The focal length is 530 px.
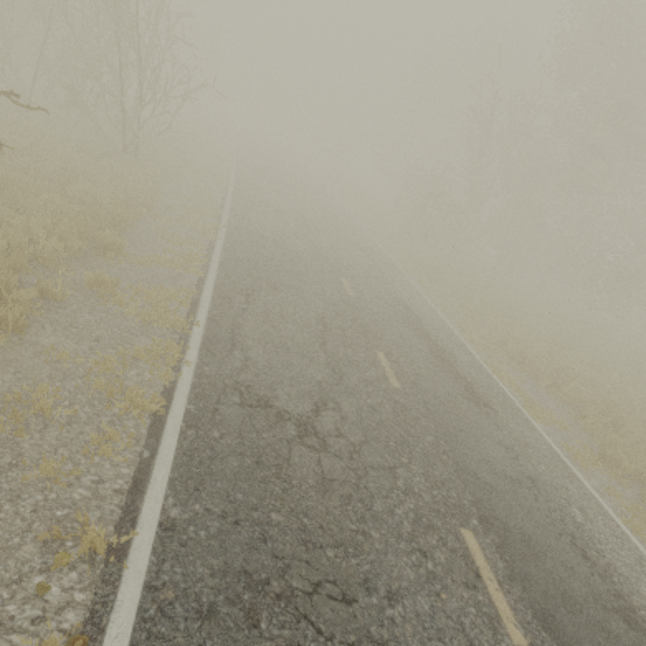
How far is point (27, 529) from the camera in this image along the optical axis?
4.26 meters

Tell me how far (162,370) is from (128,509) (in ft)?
8.12

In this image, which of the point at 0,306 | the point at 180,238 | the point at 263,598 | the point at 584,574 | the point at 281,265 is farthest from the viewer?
the point at 281,265

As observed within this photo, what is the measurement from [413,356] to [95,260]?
6764 millimetres

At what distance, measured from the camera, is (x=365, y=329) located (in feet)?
38.9

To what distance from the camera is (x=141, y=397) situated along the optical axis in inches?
257

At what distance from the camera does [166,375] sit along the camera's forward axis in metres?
7.02

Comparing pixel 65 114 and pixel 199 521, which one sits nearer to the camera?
pixel 199 521

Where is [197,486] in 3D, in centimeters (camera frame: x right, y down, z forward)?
(-127, 166, 527)

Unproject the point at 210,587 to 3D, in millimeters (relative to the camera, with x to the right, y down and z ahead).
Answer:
(-923, 2166, 4235)

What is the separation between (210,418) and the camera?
6436 millimetres

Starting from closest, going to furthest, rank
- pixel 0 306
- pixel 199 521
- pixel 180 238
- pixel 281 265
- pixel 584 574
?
pixel 199 521 → pixel 584 574 → pixel 0 306 → pixel 180 238 → pixel 281 265

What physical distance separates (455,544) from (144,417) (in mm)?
3889

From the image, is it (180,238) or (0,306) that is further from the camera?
(180,238)

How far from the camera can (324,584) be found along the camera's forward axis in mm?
4697

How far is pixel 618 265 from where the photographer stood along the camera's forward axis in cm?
2862

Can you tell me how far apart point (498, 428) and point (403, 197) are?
32.6 m

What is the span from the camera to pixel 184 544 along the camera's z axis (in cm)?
455

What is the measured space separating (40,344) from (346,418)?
13.9ft

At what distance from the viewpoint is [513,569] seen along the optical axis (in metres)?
5.99

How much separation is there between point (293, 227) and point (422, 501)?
14.3 m
